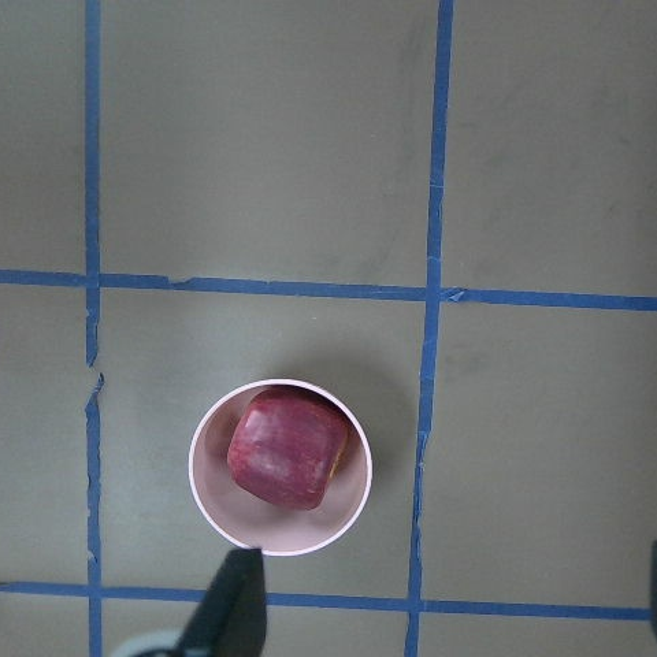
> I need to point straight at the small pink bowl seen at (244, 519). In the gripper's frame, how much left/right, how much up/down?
Go 12.5 cm to the left and 9.9 cm down.
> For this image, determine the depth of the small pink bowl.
It's about 43.4 cm away.
